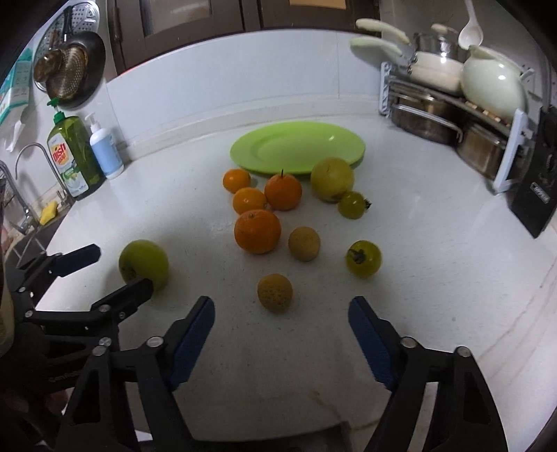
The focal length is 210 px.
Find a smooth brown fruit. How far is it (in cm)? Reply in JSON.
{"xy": [304, 243], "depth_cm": 17.5}
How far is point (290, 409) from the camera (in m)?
0.106
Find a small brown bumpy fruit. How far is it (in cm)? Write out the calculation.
Pixel: (275, 292)
Opposite edges: (275, 273), (275, 312)
Size in the image = 312 - 273 = 39 px
True size ≈ 2.9 cm
Distance from the camera = focal length · true size / size in the image = 210 · 2.9 / 39 = 15.6 cm
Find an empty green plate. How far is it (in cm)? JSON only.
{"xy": [296, 146], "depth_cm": 34.4}
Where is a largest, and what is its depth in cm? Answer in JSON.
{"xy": [258, 231], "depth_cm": 17.7}
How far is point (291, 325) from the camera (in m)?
0.148
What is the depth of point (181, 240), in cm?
21.9
